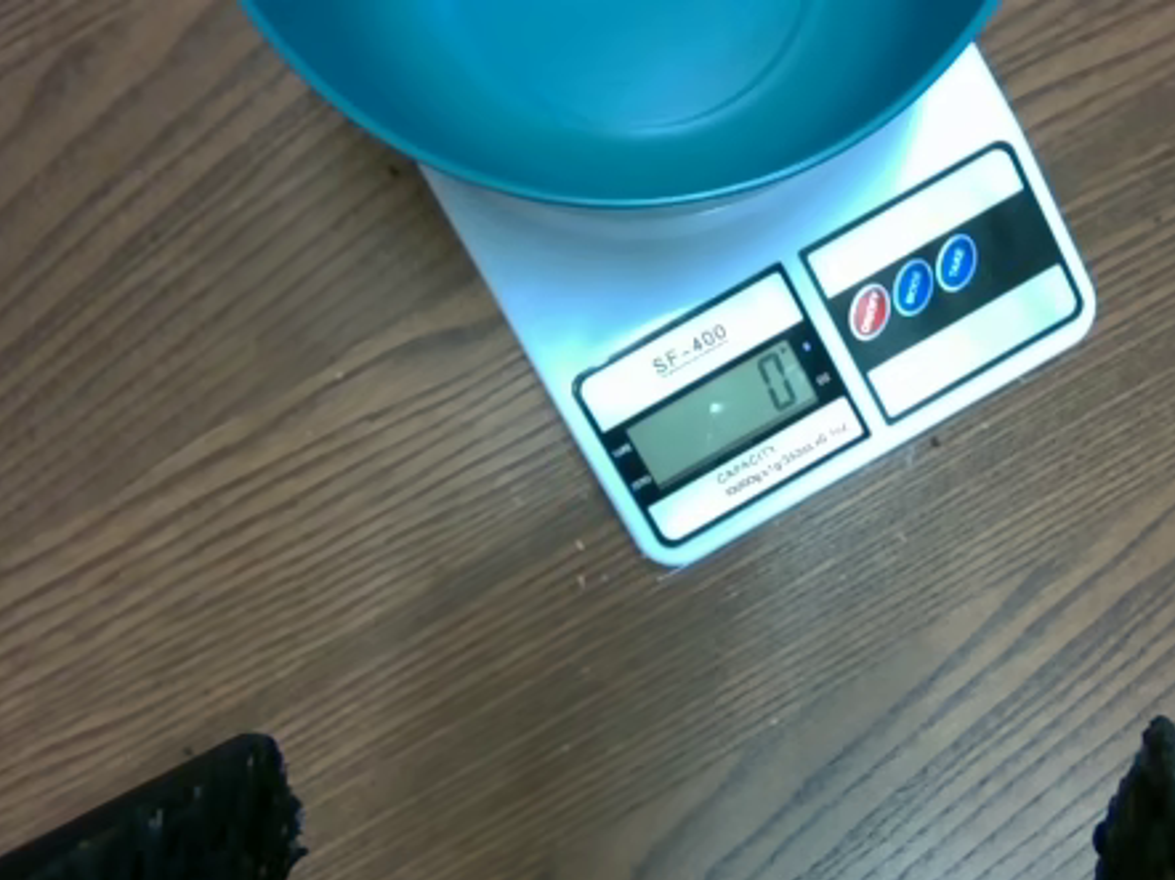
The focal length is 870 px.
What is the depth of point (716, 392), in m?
0.24
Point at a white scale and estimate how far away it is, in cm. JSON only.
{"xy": [758, 330], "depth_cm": 24.1}
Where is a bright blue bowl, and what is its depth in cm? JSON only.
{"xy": [575, 102], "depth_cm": 22.1}
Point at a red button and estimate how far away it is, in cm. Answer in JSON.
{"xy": [870, 307], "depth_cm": 24.3}
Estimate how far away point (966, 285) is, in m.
0.24
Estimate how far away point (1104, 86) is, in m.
0.26
